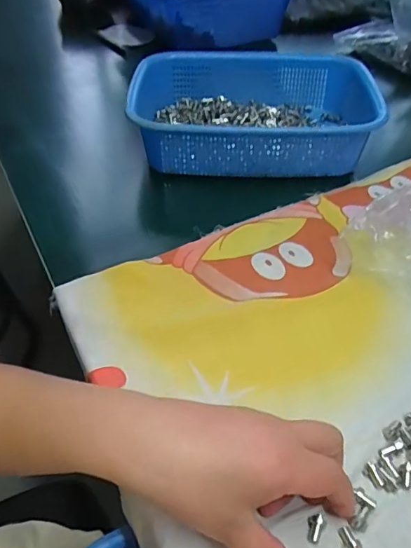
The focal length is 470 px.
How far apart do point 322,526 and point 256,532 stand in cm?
5.5

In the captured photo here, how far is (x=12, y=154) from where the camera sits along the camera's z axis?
76.7 centimetres

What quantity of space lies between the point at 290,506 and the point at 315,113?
0.509 metres

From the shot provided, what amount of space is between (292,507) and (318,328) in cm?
14.5

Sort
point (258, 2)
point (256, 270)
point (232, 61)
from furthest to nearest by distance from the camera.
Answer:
point (258, 2) > point (232, 61) > point (256, 270)

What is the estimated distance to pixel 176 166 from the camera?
0.540m

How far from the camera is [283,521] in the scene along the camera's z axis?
11.09 inches

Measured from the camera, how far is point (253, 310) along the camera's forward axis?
0.400 metres

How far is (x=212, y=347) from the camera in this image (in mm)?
372

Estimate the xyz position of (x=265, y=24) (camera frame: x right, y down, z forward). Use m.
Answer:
(0.100, -0.414, 0.795)

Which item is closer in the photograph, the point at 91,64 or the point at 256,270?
the point at 256,270

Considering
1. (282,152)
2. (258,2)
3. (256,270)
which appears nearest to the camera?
(256,270)

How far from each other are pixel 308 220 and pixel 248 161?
9.9 cm

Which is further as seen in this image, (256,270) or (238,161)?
(238,161)

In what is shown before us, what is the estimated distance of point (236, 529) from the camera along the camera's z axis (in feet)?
0.799

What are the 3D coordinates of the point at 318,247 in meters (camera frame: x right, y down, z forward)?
(0.110, -0.026, 0.460)

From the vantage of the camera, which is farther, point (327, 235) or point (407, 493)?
point (327, 235)

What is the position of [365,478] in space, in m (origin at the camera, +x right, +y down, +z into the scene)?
(0.104, 0.133, 0.302)

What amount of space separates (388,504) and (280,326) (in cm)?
14.9

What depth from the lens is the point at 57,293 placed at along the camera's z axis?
42.6cm

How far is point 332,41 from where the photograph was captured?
2.603 feet

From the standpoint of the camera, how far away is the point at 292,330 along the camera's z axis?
38.4 cm

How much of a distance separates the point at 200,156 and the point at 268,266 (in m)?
0.160
